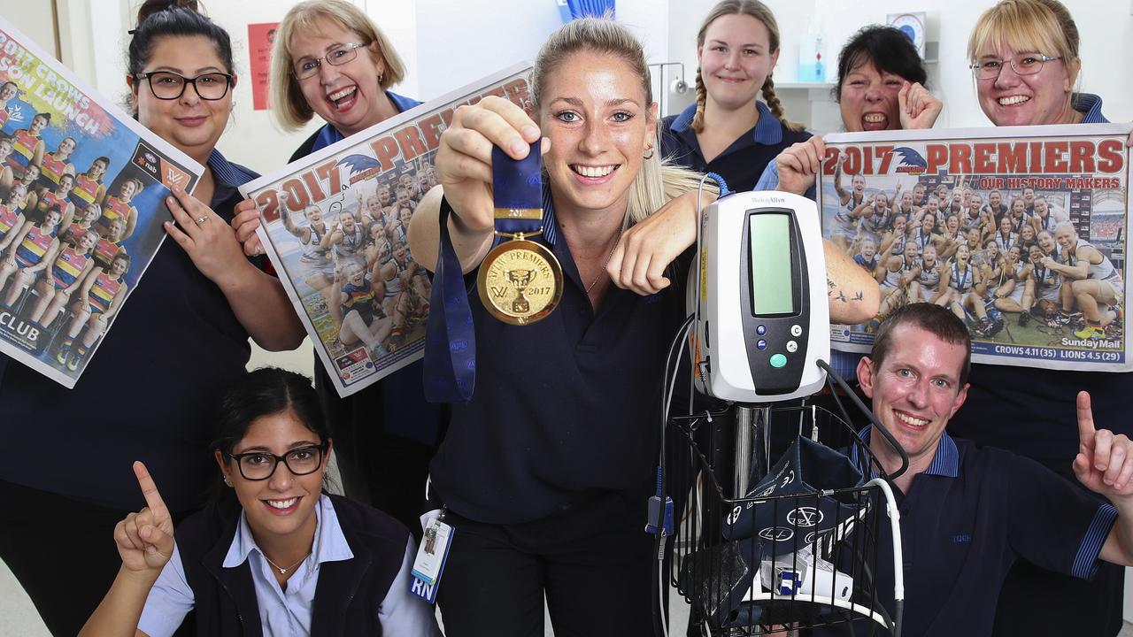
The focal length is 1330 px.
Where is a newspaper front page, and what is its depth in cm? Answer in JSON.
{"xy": [363, 234], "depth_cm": 225.6}
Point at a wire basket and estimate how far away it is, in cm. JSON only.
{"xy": [780, 551], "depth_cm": 153.6}
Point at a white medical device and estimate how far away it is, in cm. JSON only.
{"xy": [759, 298], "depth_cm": 153.1}
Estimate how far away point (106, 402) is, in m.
2.07
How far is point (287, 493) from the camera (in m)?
2.15
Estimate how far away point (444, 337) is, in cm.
172.8
